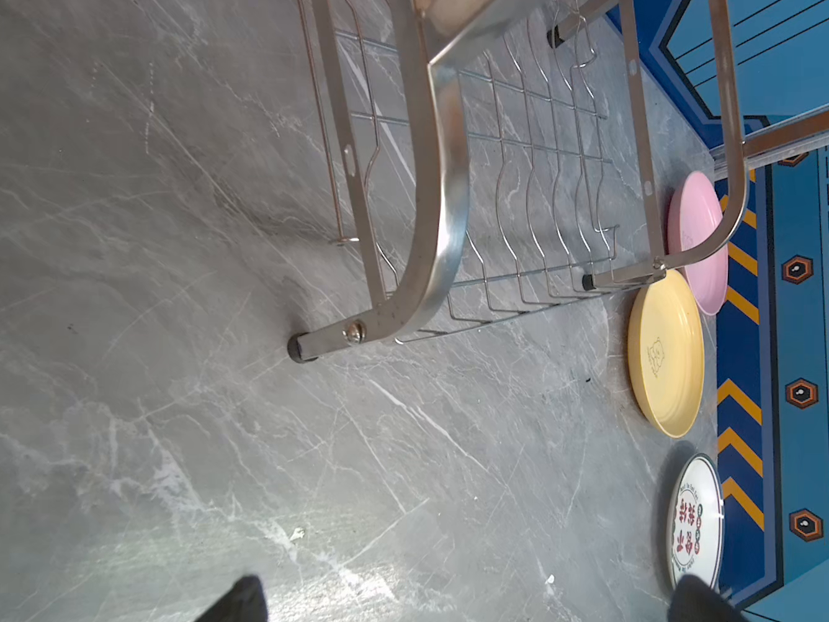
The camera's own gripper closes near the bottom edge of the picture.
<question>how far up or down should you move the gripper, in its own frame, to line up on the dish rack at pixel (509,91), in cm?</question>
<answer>12.2 up</answer>
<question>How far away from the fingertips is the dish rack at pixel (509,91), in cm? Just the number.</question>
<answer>39.1</answer>
